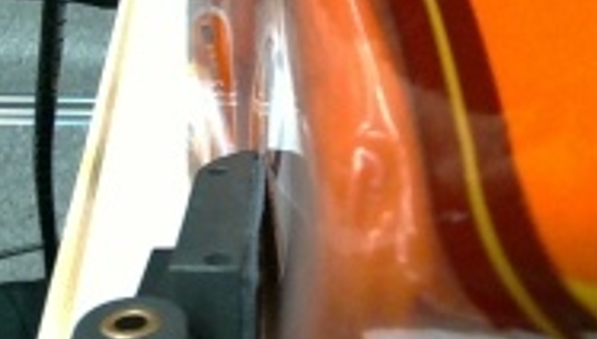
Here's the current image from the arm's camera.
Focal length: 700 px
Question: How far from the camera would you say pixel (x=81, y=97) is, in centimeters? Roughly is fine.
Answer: About 139 centimeters.

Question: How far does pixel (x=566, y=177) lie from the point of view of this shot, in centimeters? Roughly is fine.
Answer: About 5 centimeters from the camera.

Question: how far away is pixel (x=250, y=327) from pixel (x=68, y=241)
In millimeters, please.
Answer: ~232 millimeters

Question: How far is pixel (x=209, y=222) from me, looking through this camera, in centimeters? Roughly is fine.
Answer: Pixel (x=209, y=222) sits about 9 centimeters away.

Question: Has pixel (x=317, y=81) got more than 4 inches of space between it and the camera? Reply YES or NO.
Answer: NO

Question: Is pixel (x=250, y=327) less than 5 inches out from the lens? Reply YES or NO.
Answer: YES

